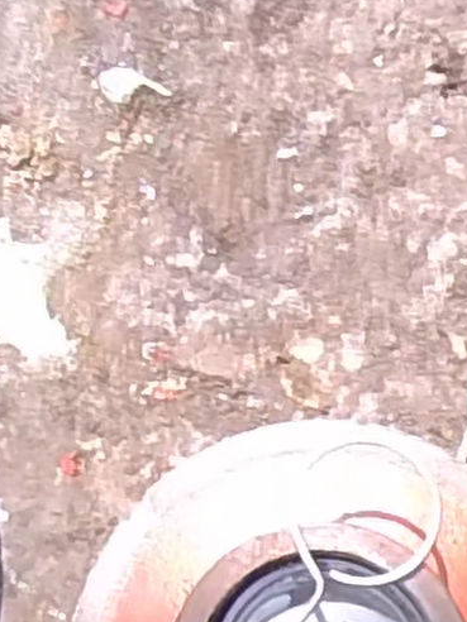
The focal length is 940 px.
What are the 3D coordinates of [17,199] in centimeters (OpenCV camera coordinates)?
(-10.8, -5.6, 49.5)

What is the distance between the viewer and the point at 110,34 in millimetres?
527

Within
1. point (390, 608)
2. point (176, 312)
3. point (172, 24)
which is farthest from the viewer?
point (172, 24)

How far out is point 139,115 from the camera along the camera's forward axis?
50.7 cm

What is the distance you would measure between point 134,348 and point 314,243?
102mm

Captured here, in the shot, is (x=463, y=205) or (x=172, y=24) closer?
(x=463, y=205)

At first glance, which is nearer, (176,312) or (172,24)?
(176,312)

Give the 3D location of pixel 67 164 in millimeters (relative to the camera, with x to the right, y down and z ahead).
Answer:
(-84, -74, 501)

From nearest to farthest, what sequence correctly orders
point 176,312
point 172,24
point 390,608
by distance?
point 390,608
point 176,312
point 172,24

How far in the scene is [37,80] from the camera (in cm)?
52.0

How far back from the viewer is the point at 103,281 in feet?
1.54

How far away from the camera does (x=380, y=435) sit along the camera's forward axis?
39.8cm

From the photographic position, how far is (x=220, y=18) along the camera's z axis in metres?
0.53

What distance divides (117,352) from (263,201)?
0.11 m

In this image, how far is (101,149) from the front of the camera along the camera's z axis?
0.50m

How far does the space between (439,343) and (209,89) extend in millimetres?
186

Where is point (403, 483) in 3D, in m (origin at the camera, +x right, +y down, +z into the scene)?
(0.070, 0.072, 0.384)

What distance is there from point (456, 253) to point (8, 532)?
24.6 centimetres

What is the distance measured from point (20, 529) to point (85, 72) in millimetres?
242

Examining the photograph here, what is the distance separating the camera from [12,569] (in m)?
0.42

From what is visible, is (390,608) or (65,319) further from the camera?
(65,319)

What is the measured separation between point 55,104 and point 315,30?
144 millimetres

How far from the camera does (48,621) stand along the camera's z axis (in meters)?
0.41
